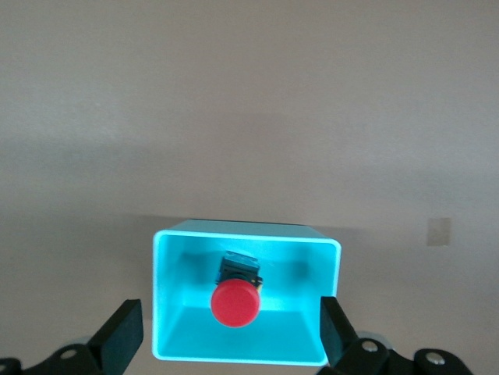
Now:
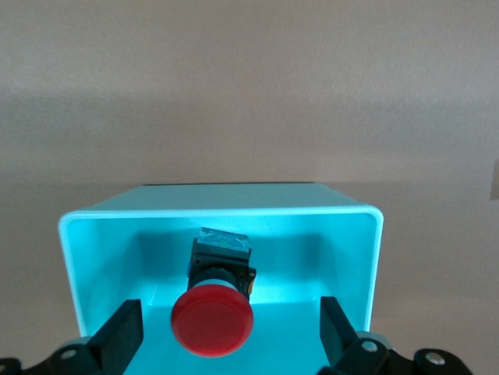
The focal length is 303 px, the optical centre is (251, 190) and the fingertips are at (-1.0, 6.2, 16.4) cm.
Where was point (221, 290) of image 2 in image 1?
[242, 283]
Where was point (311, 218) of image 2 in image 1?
[299, 250]
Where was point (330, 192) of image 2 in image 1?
[313, 231]
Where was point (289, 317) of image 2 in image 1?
[282, 320]
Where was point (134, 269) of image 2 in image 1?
[179, 276]
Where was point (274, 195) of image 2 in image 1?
[276, 230]
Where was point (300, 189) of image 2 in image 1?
[293, 228]
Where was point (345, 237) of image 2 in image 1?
[317, 261]
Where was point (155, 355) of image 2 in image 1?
[189, 335]
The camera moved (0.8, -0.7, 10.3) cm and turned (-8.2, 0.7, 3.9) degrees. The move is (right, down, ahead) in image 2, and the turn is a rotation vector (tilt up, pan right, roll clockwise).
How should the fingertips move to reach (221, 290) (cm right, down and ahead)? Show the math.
Match in image 1: (242, 283)
Lens distortion: small
With the camera's turn undone = (242, 283) rotated by (8.2, -0.7, -3.9) degrees = (243, 238)
Disparity in y = 238 - 290 = -52 px
Pixels from centre = 238 - 190 = 48 px
Depth = (focal length · move down - pixels from centre · move ahead) / disparity = (303 · (-0.7) - 48 · 10.3) / (-52) = (-212.1 - 494.4) / (-52) = -706.5 / (-52) = 13.6 cm
Right of the camera = (x - centre x) · depth / focal length = (221 - 251) · 13.6 / 303 = -1.3 cm
Down from the camera = (y - centre y) · depth / focal length = (290 - 190) · 13.6 / 303 = 4.5 cm
From the fingertips = (right, down, depth) - fingertips = (-1.3, 4.5, 13.6) - (-1.0, 6.2, 16.4) = (-0.3, -1.7, -2.8) cm
Between the fingers? no
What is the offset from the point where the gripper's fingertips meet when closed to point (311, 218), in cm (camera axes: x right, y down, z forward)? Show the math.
Match in image 1: (299, 250)
Lens distortion: small, but the shift is too small to rely on once the turn is undone
Estimated depth ≈ 20.8 cm
Right of the camera = (x - centre x) · depth / focal length = (311 - 251) · 20.8 / 303 = 4.1 cm
Down from the camera = (y - centre y) · depth / focal length = (218 - 190) · 20.8 / 303 = 1.9 cm
From the fingertips = (right, down, depth) - fingertips = (4.1, 1.9, 20.8) - (-1.0, 6.2, 16.4) = (5.1, -4.3, 4.4) cm
Between the fingers? no
